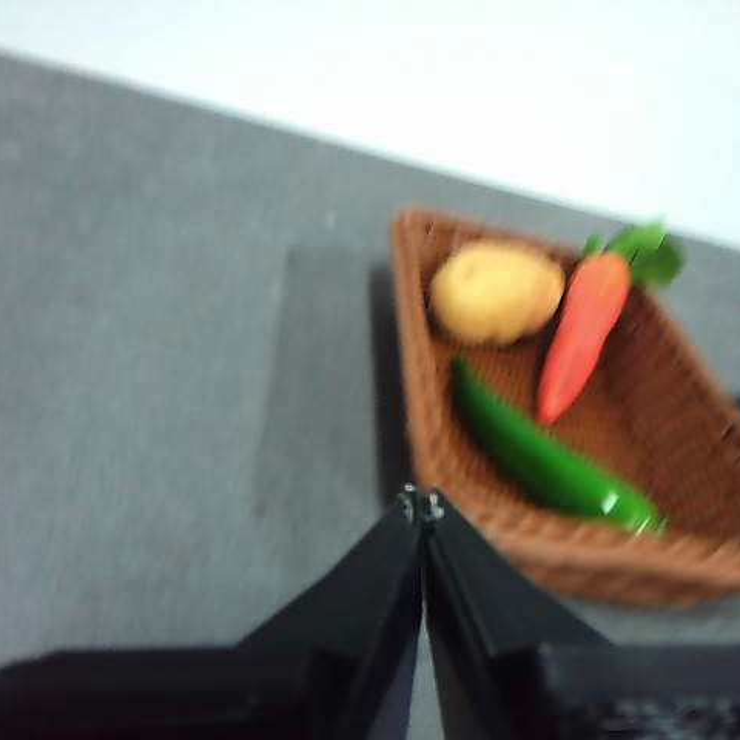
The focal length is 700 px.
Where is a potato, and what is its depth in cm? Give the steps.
Location: (495, 292)
Endpoints: (430, 288), (561, 295)
Size in the image = √((561 - 430)² + (295 - 288)²) = 131 px
True size ≈ 8.9 cm
Depth = focal length · true size / size in the image = 700 · 8.9 / 131 = 47.6 cm
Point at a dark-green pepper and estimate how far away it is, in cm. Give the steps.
Location: (557, 477)
Endpoints: (524, 488), (558, 443)
Size in the image = √((558 - 524)² + (488 - 443)²) = 56 px
True size ≈ 2.9 cm
Depth = focal length · true size / size in the image = 700 · 2.9 / 56 = 36.2 cm
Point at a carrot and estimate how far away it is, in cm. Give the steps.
Location: (602, 278)
Endpoints: (558, 331), (602, 344)
Size in the image = √((602 - 558)² + (344 - 331)²) = 46 px
True size ≈ 2.9 cm
Depth = focal length · true size / size in the image = 700 · 2.9 / 46 = 44.1 cm
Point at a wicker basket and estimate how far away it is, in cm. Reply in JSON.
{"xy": [652, 415], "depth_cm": 43.2}
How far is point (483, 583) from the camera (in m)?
0.09
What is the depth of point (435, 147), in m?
0.77
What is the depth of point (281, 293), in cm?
46.6
